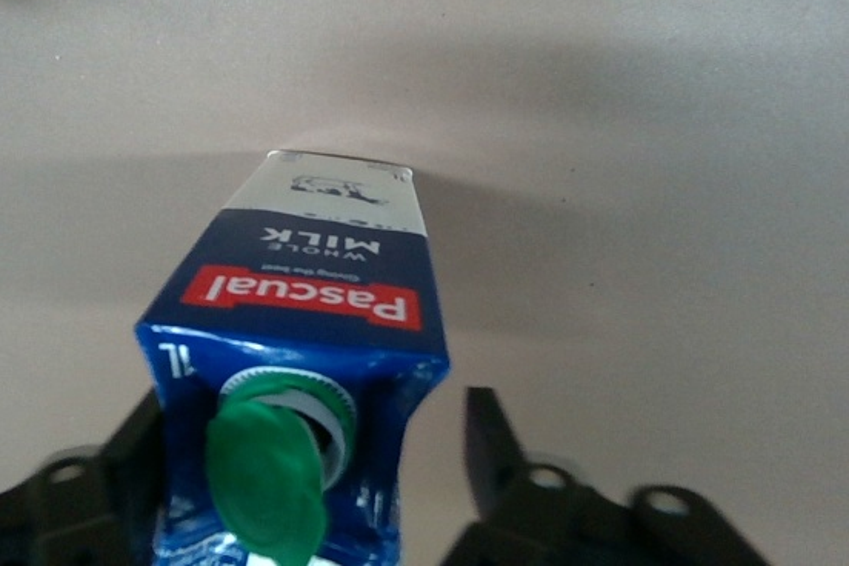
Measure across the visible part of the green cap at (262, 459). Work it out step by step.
True size ≈ 2.7 cm
Opposite edges: (206, 441), (326, 479)
Size in the image = √((326 - 206)² + (479 - 441)²) = 126 px
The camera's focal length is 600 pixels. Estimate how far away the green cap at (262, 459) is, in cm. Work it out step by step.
Depth = focal length × true size / size in the image = 600 × 2.7 / 126 = 12.9 cm
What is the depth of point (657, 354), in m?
0.341
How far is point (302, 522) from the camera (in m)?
0.119
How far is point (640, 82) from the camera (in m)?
0.297
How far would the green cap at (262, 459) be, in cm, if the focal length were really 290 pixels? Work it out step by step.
Depth = focal length × true size / size in the image = 290 × 2.7 / 126 = 6.2 cm
